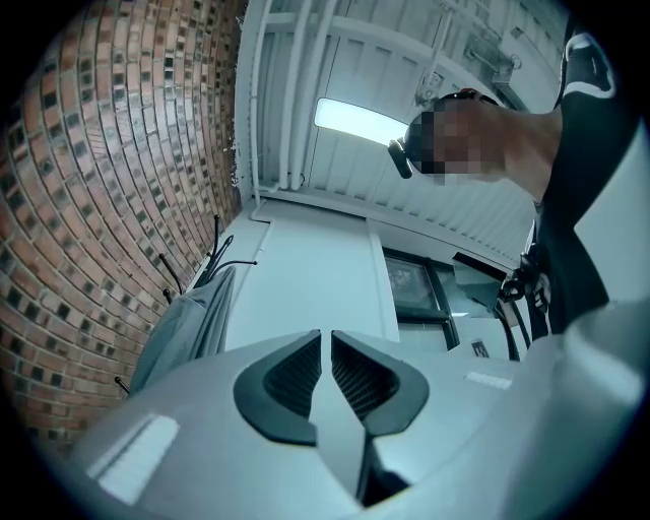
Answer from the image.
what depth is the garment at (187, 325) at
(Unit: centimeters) 24.1cm
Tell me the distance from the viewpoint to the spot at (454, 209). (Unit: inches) 62.1in
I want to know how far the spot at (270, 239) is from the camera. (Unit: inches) 47.4in
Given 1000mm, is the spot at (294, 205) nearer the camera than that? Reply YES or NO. NO
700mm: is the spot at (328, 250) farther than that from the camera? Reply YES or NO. YES
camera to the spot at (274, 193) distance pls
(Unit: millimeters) 1507mm
